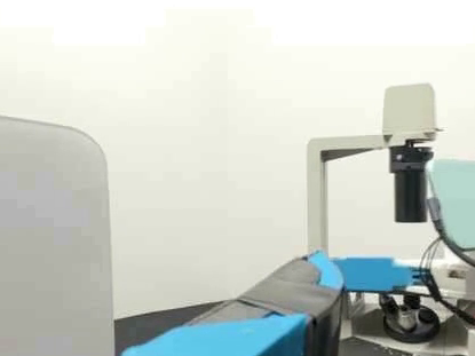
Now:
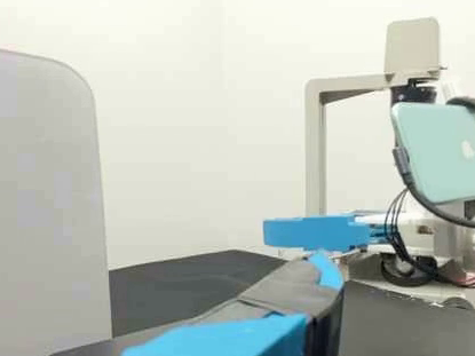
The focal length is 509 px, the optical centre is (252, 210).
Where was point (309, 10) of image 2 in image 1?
[310, 71]
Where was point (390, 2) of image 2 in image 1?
[387, 65]
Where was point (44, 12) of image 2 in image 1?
[57, 71]
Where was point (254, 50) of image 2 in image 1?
[257, 107]
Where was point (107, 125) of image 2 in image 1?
[113, 177]
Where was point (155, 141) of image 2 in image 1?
[159, 192]
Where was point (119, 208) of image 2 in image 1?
[123, 259]
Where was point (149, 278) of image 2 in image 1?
[150, 330]
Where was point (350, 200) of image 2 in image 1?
[352, 253]
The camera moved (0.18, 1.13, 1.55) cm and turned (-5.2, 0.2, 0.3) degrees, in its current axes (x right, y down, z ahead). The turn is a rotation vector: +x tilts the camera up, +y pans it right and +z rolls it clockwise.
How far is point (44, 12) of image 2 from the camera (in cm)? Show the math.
In image 1: (57, 71)
Lens distortion: small
Without the rotation = (57, 71) rotated by (5.2, -0.2, -0.3) degrees = (48, 21)
Disparity in y = 21 - 12 = 9 px, too small to triangulate
Depth by eye: about 106.0 cm
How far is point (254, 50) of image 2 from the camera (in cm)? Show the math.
In image 1: (257, 107)
Lens distortion: small
Without the rotation = (257, 107) rotated by (5.2, -0.2, -0.3) degrees = (255, 58)
Disparity in y = 58 - 50 = 8 px, too small to triangulate
Depth by eye: about 126.7 cm
